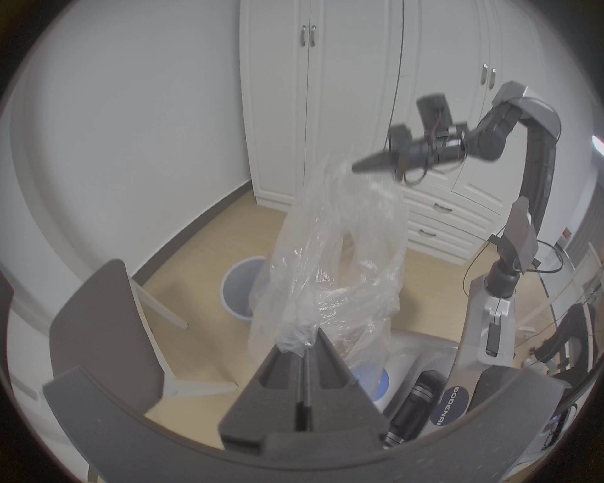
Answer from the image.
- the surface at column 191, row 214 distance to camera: 92 centimeters
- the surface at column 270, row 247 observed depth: 93 centimeters
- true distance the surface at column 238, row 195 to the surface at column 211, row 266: 71 centimeters
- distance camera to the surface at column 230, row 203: 123 centimeters
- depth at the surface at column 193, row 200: 90 centimeters
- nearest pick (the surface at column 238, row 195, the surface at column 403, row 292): the surface at column 403, row 292
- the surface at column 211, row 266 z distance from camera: 82 centimeters
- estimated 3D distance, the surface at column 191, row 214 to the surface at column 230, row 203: 36 centimeters
